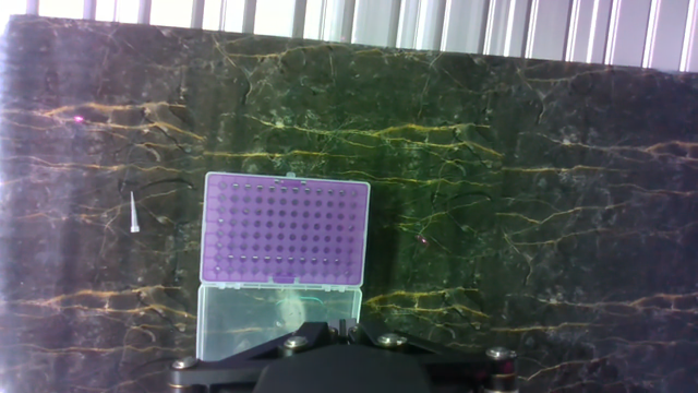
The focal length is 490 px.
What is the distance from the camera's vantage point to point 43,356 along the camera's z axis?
15.29 inches

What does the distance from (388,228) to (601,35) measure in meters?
0.259

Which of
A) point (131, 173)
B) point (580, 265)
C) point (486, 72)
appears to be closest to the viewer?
point (131, 173)

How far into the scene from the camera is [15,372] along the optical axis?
0.386 m

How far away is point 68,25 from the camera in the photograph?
0.374 metres

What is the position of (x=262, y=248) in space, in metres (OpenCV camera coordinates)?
(-0.067, 0.042, 0.366)

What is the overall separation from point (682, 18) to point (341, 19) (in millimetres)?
319

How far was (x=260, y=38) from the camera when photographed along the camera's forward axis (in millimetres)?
397

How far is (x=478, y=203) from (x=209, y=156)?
23.3 centimetres

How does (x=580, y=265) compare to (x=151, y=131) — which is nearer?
(x=151, y=131)

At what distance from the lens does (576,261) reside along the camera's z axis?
0.455 m

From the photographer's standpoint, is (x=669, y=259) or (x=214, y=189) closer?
(x=214, y=189)

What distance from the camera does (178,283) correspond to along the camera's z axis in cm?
40.1

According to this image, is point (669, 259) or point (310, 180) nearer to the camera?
point (310, 180)

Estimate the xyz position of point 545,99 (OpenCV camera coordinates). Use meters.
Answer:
(0.172, -0.081, 0.439)

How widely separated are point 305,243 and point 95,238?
0.167 meters

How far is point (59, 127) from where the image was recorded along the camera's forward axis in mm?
378

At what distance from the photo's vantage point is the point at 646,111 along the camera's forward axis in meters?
0.455

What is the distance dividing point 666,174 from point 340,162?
308 mm

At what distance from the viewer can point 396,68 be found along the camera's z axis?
41.6 cm

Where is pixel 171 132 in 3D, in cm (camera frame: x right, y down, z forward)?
(-14.3, -4.7, 39.2)

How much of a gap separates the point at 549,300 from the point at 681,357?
158mm

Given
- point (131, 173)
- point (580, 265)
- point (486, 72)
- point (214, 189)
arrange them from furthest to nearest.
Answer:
point (580, 265), point (486, 72), point (131, 173), point (214, 189)
